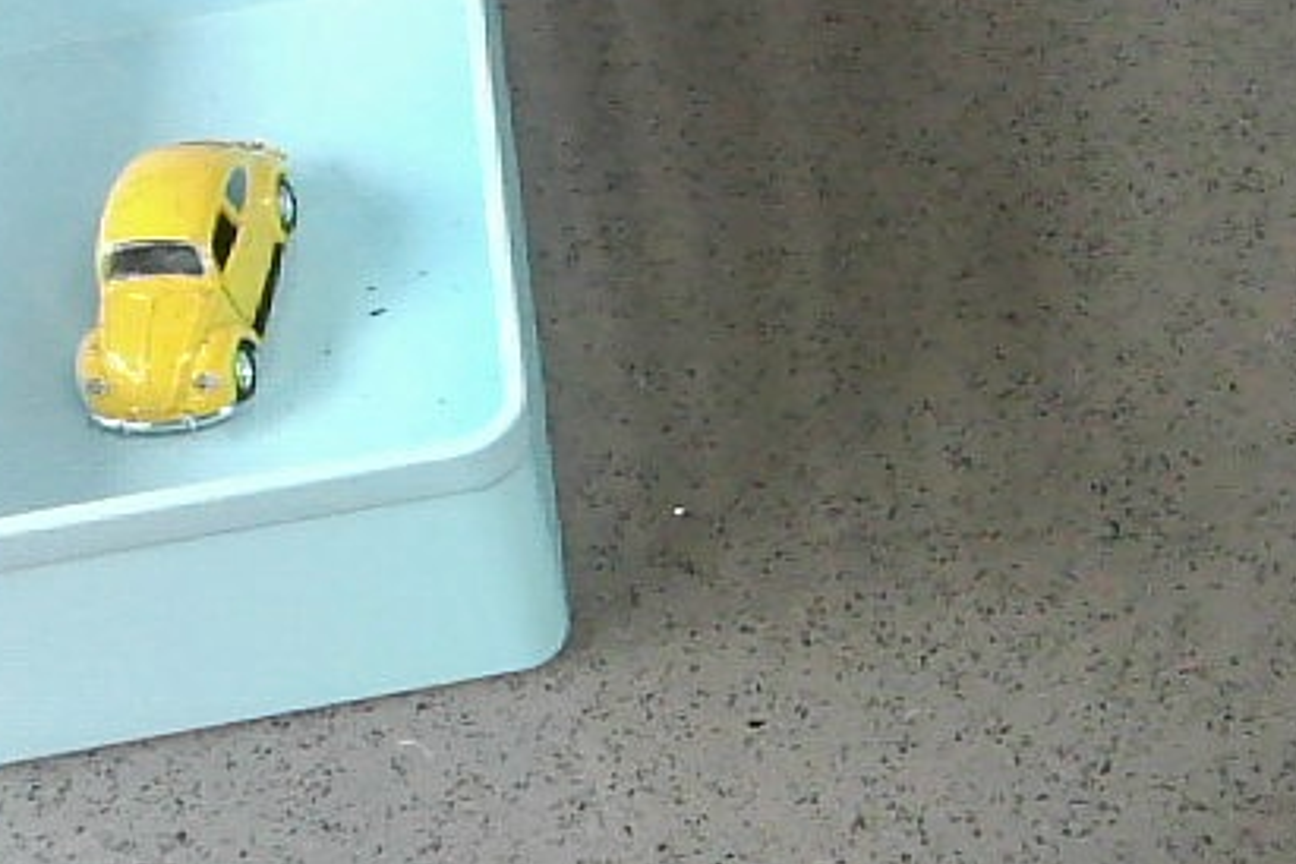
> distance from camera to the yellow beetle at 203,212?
Close to 449 mm.
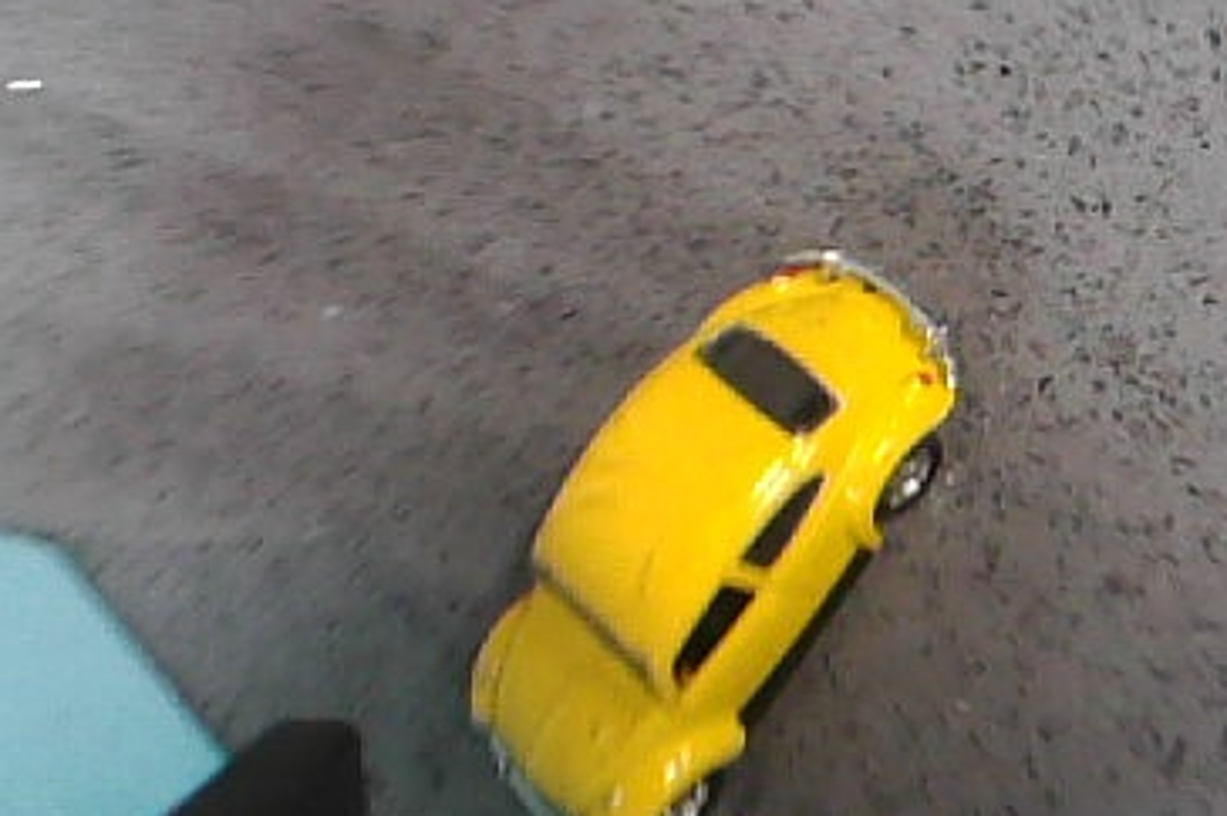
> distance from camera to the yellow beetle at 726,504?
Close to 252 mm.
